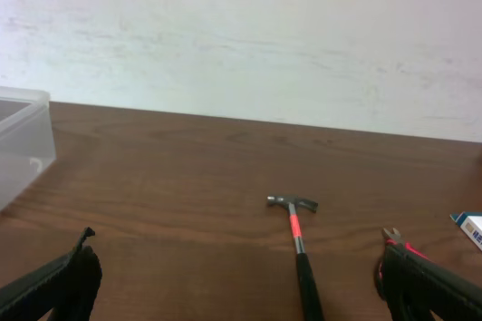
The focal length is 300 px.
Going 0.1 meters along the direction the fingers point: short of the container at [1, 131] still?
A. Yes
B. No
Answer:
A
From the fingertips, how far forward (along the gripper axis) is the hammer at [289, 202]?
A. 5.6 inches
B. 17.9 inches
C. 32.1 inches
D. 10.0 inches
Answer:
D
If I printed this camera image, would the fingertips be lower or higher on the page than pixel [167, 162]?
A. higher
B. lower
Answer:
B
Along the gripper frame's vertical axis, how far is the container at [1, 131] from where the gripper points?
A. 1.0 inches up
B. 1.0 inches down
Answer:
B
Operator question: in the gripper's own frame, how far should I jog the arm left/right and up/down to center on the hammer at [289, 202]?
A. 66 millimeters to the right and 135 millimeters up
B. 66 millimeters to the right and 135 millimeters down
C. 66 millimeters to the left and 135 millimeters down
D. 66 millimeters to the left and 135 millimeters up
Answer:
B
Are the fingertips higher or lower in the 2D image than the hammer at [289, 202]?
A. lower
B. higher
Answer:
A
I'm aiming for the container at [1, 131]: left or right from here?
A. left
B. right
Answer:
A
